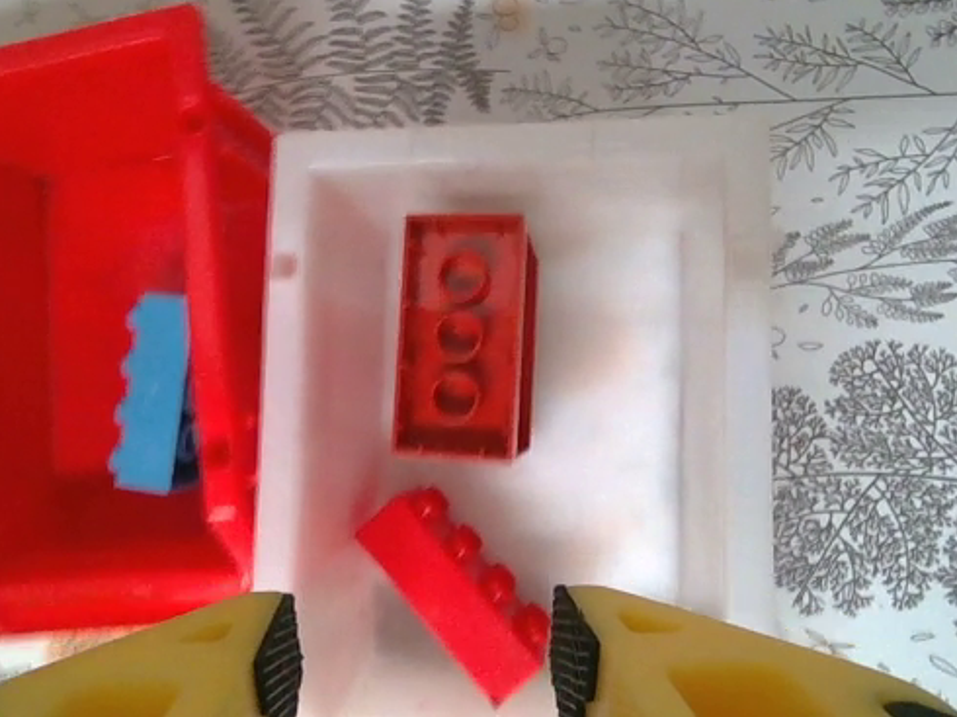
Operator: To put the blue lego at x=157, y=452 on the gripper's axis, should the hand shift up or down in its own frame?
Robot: To aim directly at the blue lego at x=157, y=452, the end effector must shift, in its own frame, down.
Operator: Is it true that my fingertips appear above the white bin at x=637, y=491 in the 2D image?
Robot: No.
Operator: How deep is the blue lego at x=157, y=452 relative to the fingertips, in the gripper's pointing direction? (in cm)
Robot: In the pointing direction, the distance still to close between the jaws and the blue lego at x=157, y=452 is 13.7 centimetres.
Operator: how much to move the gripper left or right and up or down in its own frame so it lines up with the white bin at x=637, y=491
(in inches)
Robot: The alignment correction needed for the white bin at x=637, y=491 in gripper coordinates is 2.8 inches right and 3.0 inches down.
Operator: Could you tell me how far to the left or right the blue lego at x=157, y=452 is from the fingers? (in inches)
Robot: The lateral offset of the blue lego at x=157, y=452 from the gripper fingertips is 3.3 inches left.
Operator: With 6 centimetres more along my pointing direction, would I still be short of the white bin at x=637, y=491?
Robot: Yes
